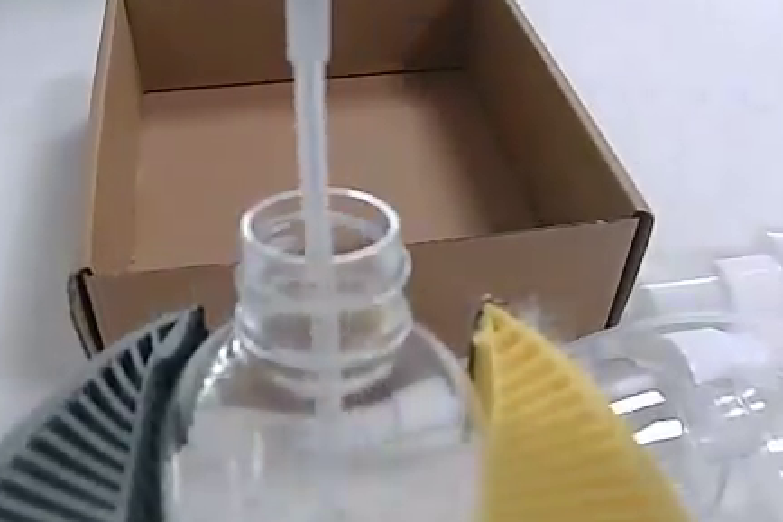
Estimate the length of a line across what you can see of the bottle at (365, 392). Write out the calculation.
Physical size ~ 3.8 cm
Opposite edges: (175, 392), (471, 392)
Size in the image = 471 - 175 = 296 px
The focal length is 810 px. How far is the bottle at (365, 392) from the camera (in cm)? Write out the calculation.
Depth = focal length * physical size / size in the image = 810 * 3.8 / 296 = 10.4 cm
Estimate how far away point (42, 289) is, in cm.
29.5
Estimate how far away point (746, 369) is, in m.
0.242
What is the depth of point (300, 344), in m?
0.102
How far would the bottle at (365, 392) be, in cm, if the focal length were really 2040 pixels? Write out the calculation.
Depth = focal length * physical size / size in the image = 2040 * 3.8 / 296 = 26.2 cm
